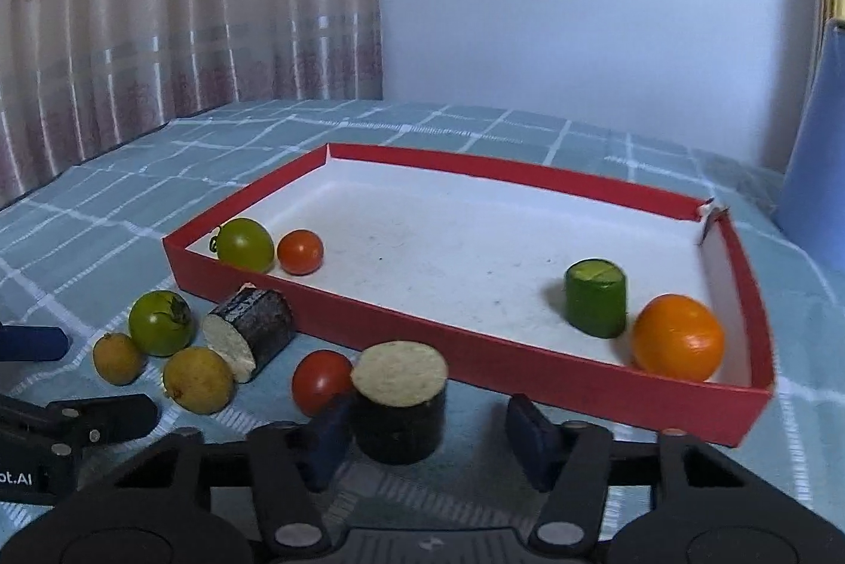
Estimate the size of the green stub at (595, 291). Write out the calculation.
Physical size ≈ 3.9 cm
Edges: (595, 258), (595, 337)
Size in the image = 337 - 258 = 79 px
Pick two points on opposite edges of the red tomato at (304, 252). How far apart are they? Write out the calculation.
Physical size ≈ 2.8 cm
Edges: (276, 252), (324, 252)
Size in the image = 324 - 276 = 48 px
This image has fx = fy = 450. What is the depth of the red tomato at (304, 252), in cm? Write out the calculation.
Distance from the camera = focal length * physical size / size in the image = 450 * 2.8 / 48 = 26.2 cm
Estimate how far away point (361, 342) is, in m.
0.197
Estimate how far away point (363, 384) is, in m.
0.145
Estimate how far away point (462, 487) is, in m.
0.148
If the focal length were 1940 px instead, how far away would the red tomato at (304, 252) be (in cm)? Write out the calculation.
Distance from the camera = focal length * physical size / size in the image = 1940 * 2.8 / 48 = 113.2 cm
